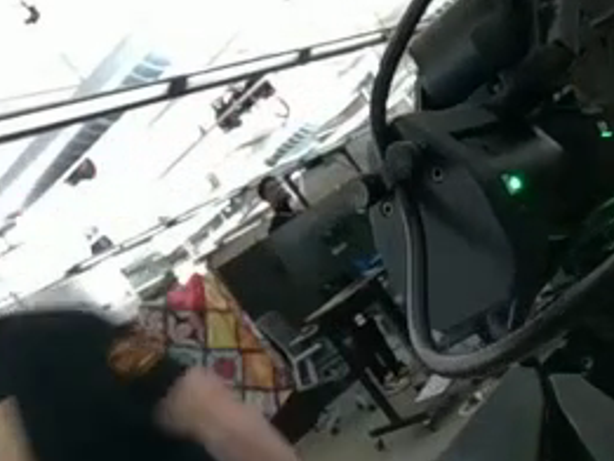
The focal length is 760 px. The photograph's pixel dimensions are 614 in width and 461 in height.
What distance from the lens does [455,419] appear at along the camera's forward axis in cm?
415.7

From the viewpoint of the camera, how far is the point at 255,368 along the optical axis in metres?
5.90

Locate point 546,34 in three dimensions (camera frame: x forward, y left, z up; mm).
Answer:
(297, -96, 79)

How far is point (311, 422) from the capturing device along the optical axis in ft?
19.71

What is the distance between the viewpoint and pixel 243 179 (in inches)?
219.15

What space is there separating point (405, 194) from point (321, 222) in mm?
4321

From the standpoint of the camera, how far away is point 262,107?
17.945 ft

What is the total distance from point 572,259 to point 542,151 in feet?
0.15

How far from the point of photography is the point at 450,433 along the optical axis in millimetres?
3970

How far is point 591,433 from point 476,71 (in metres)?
0.26

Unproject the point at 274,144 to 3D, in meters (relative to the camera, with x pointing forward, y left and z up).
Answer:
(5.516, 0.197, 0.590)

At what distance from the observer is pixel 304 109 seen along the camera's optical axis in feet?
18.00

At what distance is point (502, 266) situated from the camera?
0.826 feet

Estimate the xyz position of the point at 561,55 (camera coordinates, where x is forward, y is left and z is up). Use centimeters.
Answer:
(28.9, -9.9, 6.9)

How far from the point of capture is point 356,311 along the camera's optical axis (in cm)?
467.5
